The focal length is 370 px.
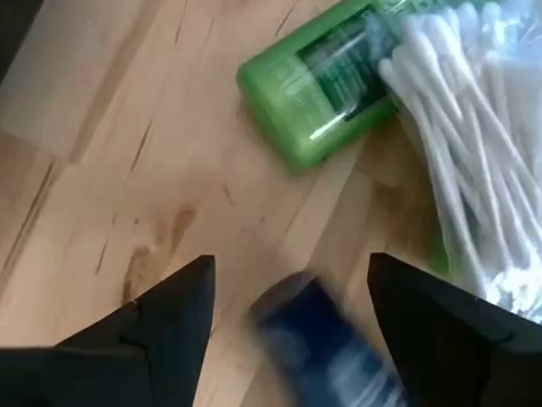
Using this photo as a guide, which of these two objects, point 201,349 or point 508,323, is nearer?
point 508,323

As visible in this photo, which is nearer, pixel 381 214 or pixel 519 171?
pixel 519 171

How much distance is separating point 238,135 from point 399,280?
0.249 ft

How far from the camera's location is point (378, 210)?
136mm

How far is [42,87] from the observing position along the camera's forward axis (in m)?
0.129

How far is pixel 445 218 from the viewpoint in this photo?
97 millimetres

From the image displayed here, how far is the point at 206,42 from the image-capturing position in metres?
0.134

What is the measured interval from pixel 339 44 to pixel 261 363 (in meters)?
0.110

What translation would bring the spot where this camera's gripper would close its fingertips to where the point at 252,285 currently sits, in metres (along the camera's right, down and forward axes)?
(-0.015, 0.011, 0.023)

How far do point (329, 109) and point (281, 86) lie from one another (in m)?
0.016

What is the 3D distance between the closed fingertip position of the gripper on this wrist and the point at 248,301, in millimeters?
32

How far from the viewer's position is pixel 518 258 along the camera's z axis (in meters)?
0.094

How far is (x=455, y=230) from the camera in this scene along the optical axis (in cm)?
9.6

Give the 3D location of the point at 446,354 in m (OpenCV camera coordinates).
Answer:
(0.033, 0.029, 0.070)

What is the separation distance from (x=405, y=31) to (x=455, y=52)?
0.014 metres

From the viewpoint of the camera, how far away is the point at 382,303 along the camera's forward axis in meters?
0.096

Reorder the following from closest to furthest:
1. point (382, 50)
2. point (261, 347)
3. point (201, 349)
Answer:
1. point (201, 349)
2. point (382, 50)
3. point (261, 347)

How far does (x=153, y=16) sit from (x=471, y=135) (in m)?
0.114

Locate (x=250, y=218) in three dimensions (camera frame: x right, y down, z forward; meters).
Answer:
(-0.008, 0.006, 0.133)

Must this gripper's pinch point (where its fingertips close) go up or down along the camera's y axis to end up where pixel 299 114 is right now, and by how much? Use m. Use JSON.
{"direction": "up", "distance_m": 0.045}

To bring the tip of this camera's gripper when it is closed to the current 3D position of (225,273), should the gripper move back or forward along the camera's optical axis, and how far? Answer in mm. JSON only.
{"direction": "forward", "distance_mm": 22}

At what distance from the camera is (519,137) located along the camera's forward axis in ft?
0.302

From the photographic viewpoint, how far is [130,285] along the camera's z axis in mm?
129

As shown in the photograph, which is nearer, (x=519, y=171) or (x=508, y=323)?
(x=508, y=323)

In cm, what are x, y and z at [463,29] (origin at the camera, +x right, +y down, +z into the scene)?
(4.9, -4.4, 9.4)

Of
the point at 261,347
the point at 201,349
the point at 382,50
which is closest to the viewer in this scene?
the point at 201,349

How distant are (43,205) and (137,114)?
0.152 feet
